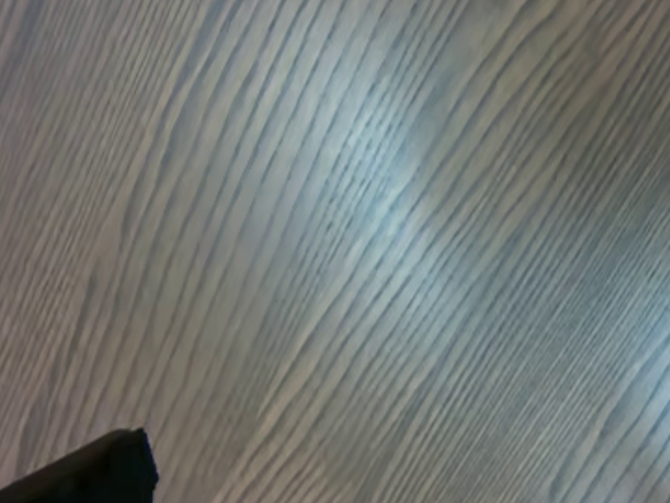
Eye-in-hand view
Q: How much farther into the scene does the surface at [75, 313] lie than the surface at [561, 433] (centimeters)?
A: 5 cm.
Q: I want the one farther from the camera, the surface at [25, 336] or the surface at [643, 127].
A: Looks like the surface at [25, 336].
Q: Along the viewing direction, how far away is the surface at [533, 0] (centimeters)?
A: I'd estimate 28 cm.
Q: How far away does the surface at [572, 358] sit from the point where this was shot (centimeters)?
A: Somewhere near 31 cm.
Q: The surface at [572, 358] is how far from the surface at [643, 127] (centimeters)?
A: About 13 cm, straight-line.
